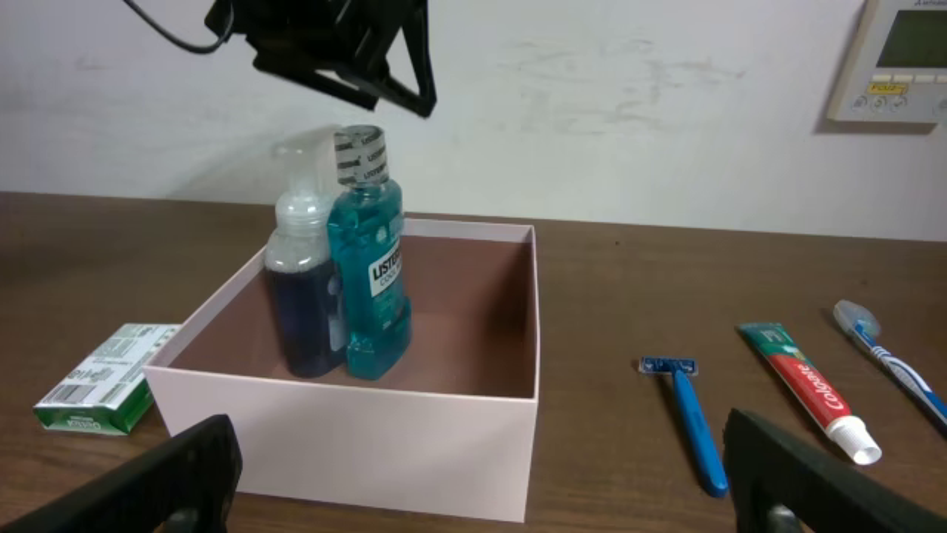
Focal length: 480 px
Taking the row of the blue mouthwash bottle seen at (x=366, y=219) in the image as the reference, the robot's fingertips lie below it.
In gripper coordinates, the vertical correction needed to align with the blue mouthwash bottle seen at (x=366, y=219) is 28 millimetres down.
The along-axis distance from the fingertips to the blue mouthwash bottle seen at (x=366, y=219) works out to 214 millimetres.
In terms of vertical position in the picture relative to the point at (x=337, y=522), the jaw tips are further up.
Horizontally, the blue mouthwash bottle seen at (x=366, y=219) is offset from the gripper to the left.
